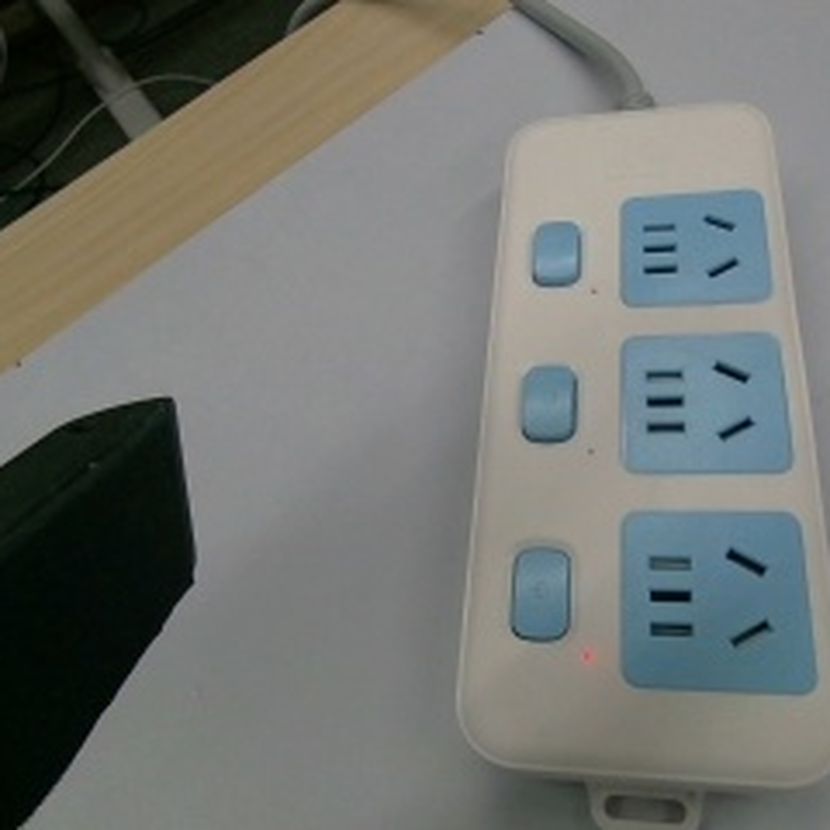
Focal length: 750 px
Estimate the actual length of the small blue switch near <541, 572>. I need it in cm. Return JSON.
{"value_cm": 1.8}
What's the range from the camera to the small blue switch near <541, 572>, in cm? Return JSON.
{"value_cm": 15.2}
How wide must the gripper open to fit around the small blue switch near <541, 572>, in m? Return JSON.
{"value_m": 0.011}
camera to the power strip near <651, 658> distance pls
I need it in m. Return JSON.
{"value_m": 0.140}
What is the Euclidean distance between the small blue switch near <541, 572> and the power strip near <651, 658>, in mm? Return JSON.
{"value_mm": 27}
